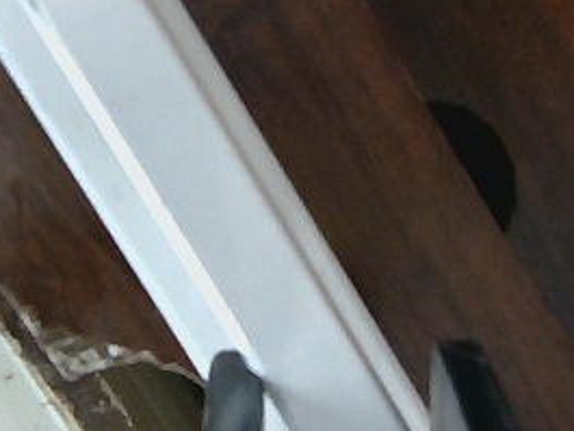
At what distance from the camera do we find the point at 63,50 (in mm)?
138

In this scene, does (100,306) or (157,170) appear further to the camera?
(100,306)

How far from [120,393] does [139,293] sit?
0.050 metres

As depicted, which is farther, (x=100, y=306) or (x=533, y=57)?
(x=533, y=57)

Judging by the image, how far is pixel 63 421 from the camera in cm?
22.2

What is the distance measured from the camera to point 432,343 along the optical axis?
0.184 metres

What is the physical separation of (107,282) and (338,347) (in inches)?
1.83

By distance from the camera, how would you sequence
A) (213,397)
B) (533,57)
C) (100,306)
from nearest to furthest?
(213,397) → (100,306) → (533,57)

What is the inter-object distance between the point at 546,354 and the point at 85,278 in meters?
0.085

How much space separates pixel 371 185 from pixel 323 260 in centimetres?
3.3

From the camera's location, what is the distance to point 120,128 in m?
0.139

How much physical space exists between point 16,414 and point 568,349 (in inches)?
4.55

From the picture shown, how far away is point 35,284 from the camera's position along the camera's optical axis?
17.1cm

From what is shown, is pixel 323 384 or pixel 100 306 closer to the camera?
pixel 323 384

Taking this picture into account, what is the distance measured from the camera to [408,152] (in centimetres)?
18.0

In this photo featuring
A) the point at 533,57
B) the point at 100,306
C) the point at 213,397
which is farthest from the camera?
the point at 533,57

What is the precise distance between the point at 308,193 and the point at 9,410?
0.090 meters

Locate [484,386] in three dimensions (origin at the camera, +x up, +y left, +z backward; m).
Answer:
(-0.023, -0.026, -0.137)

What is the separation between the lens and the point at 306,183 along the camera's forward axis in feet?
0.575

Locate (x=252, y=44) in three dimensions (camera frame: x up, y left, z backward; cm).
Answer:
(2.9, 0.6, -17.1)

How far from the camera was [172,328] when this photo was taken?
0.548 ft

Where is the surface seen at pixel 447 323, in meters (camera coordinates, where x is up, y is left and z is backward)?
(-0.019, -0.029, -0.184)

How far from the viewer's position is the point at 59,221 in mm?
170
